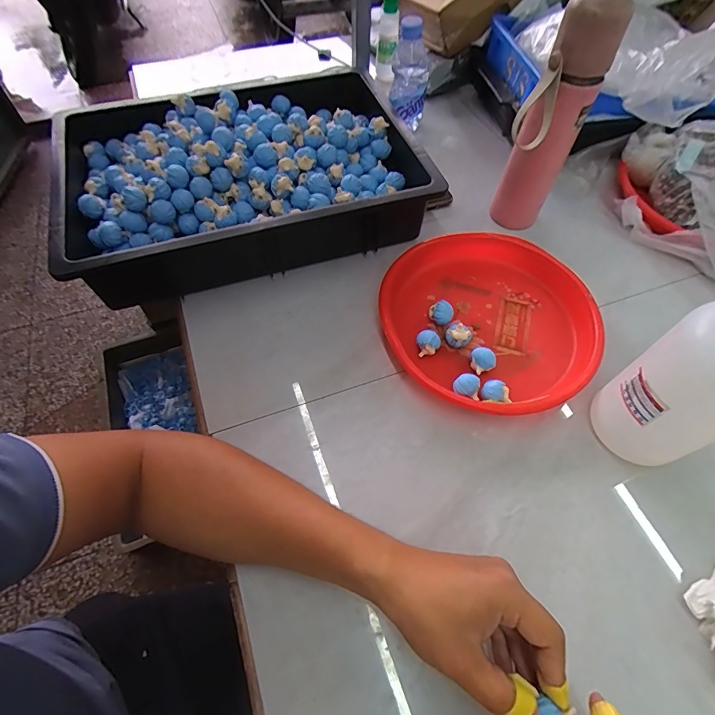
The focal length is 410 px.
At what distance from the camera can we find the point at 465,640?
26.9 centimetres

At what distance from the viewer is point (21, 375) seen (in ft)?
4.037

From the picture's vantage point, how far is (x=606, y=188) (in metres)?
0.638

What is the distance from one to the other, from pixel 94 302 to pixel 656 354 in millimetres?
1557

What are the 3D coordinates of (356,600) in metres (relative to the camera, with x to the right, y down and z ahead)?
(-0.001, 0.209, 0.352)

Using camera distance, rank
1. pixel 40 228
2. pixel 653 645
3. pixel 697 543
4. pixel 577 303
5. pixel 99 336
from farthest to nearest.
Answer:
pixel 40 228 > pixel 99 336 > pixel 577 303 > pixel 697 543 > pixel 653 645

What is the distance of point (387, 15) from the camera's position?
711 mm

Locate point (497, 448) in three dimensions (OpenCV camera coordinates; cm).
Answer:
(14.6, 9.4, 42.6)

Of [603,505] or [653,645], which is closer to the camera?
[653,645]

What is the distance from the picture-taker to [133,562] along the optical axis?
39.65 inches

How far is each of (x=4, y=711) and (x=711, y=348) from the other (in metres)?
0.540

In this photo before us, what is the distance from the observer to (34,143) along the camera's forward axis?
1678mm

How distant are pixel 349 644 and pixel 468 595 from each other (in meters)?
0.128

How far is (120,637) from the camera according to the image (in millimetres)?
465

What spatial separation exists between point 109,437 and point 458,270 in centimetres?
43.3

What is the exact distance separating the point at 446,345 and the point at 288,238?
22.2cm

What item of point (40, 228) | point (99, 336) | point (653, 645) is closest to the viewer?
point (653, 645)

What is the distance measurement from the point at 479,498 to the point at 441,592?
0.137 m

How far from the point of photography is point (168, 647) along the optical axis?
465mm

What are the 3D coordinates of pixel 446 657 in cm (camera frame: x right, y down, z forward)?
(5.9, 19.8, 27.0)

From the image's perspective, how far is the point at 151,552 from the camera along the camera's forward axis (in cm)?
101.3

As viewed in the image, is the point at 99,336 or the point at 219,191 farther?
the point at 99,336
